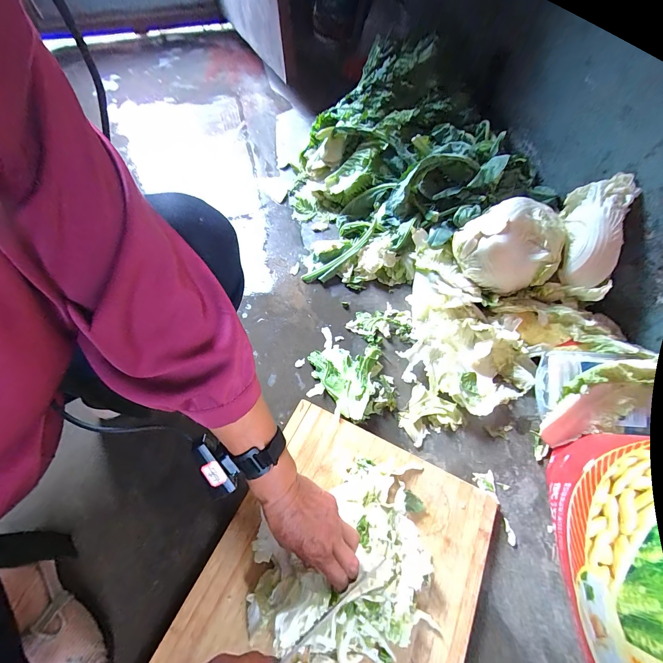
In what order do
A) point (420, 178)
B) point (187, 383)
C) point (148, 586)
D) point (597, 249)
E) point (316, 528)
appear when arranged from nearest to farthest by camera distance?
1. point (187, 383)
2. point (316, 528)
3. point (148, 586)
4. point (597, 249)
5. point (420, 178)

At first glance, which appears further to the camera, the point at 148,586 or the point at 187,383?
the point at 148,586

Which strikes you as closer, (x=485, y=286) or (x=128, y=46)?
(x=485, y=286)

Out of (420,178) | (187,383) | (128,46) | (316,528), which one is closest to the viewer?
(187,383)

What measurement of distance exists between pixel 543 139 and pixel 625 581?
869 mm

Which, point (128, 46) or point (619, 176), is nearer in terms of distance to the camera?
point (619, 176)

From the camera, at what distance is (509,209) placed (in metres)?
0.590

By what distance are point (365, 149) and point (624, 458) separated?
2.595ft

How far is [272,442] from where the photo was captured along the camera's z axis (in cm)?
34.1

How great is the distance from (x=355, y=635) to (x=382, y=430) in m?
0.276

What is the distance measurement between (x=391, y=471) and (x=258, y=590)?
9.76 inches

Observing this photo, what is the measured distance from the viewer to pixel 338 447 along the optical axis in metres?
0.537

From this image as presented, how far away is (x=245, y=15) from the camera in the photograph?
1.143 meters

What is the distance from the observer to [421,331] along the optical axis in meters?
0.633

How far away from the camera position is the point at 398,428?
56.9 cm

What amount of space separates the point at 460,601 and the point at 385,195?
0.802 meters

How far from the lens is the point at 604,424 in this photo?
539 mm

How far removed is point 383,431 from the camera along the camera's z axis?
56.6 cm

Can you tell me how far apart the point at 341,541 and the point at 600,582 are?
275 millimetres

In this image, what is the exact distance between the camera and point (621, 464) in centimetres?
38.2

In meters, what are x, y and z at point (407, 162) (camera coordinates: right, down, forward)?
(0.189, -0.422, 0.773)

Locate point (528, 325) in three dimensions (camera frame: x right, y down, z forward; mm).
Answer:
(389, -11, 610)

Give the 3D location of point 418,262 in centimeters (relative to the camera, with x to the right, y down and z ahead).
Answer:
(19.5, -15.4, 69.4)
